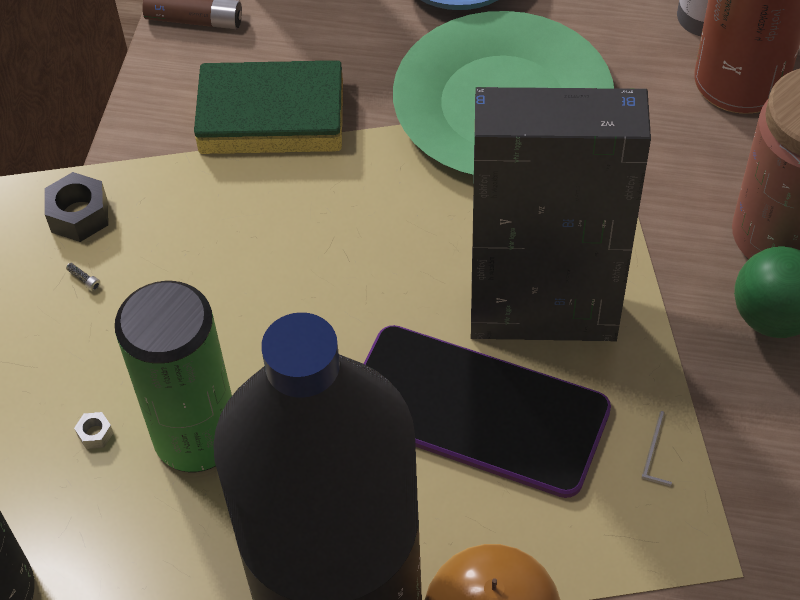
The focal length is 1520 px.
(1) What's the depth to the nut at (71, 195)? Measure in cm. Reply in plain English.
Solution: It's about 102.7 centimetres away.
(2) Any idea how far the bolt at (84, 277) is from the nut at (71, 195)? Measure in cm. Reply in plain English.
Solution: Best guess: 6.8 centimetres.
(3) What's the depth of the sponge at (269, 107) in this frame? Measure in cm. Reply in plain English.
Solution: It's roughly 104.5 centimetres from the lens.
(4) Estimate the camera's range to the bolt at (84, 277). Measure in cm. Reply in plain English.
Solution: Looks like 99.2 centimetres.
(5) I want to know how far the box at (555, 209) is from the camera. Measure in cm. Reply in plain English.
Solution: 84.9 centimetres.
